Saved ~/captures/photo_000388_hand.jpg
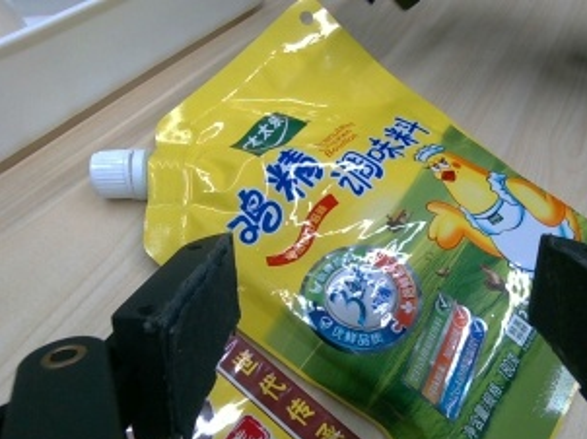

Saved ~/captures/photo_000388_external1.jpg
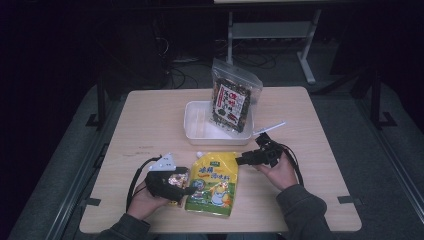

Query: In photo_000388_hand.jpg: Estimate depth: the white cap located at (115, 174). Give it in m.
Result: Around 0.167 m.
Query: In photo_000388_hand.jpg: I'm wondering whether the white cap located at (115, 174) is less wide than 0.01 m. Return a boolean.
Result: False
